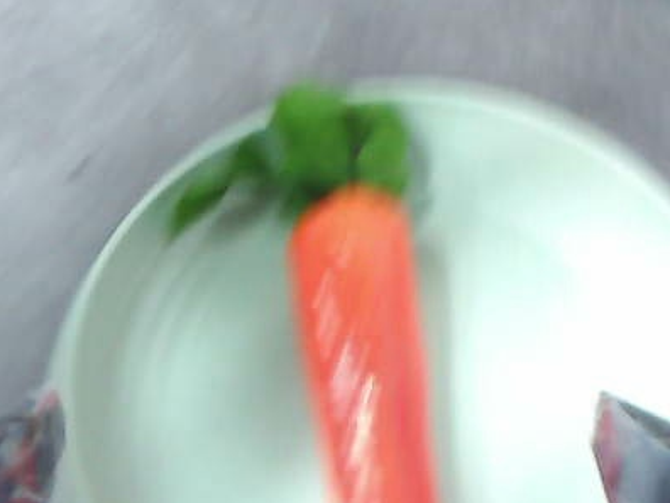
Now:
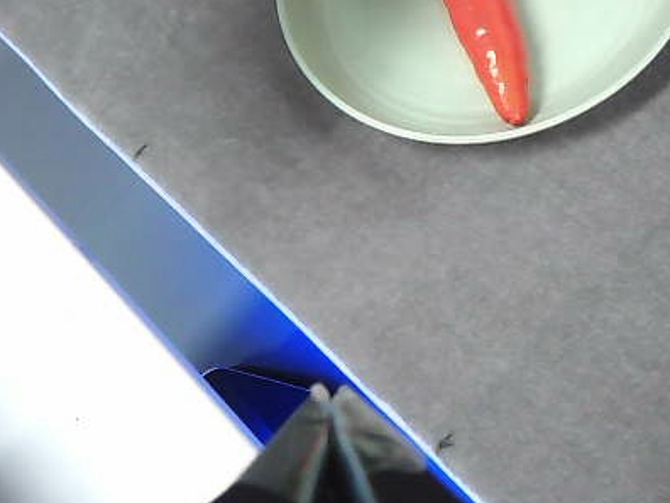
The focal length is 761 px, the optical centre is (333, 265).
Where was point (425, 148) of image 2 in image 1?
out of view
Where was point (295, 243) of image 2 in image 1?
out of view
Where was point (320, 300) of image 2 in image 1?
out of view
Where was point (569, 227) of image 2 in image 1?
out of view
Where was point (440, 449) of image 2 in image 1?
out of view
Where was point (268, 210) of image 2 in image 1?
out of view
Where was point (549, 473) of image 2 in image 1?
out of view
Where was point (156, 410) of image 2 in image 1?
out of view
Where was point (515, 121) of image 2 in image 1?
out of view
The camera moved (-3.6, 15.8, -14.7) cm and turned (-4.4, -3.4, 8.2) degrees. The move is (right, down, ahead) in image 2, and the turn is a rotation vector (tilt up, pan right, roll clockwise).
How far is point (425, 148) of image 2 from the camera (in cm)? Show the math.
Same point in image 1: out of view, so can't triangulate
Depth ~ 36.9 cm
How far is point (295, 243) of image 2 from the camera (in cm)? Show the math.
Same point in image 1: out of view, so can't triangulate
Depth ~ 37.0 cm
